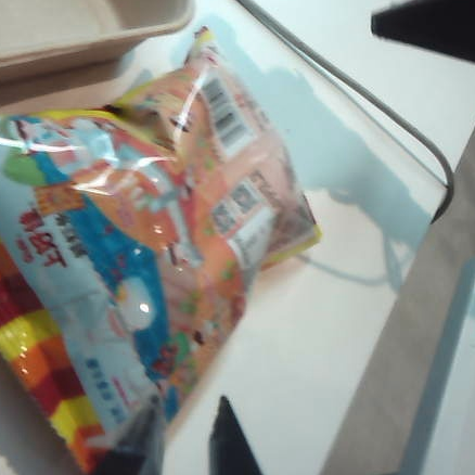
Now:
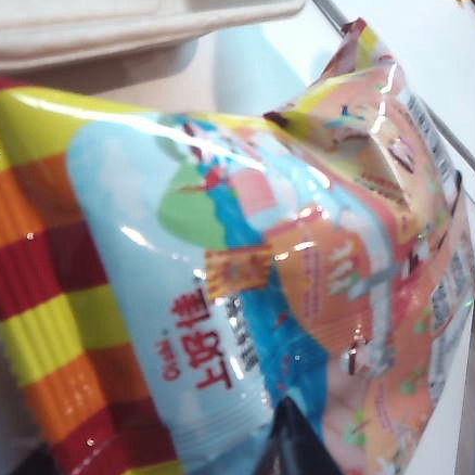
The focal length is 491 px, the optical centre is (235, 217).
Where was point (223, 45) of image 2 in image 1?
[156, 54]
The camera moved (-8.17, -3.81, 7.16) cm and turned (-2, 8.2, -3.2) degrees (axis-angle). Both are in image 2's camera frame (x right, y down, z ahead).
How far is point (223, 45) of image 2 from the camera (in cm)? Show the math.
Same point in image 1: (156, 54)
Lens distortion: small
With the camera's turn undone = (156, 54) rotated by (2, -8.2, 3.2) degrees = (91, 23)
Disparity in x = 91 − 223 = -132 px
Pixels from centre = 91 − 235 = -144 px
Depth = (focal length × move right − pixels from centre × move ahead) ÷ disparity = (491 × (-8.17) − (-144) × 7.16) ÷ (-132) = (-4011.47 − (-1031.04)) ÷ (-132) = -2980.43 ÷ (-132) = 22.6 cm
